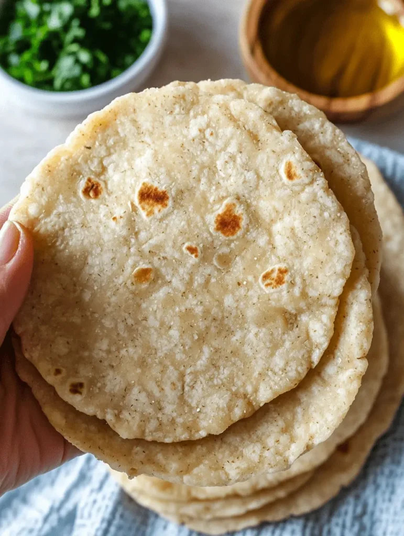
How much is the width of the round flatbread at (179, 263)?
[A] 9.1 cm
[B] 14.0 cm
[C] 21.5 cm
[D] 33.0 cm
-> B
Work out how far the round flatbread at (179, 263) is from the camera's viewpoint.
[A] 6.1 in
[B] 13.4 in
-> B
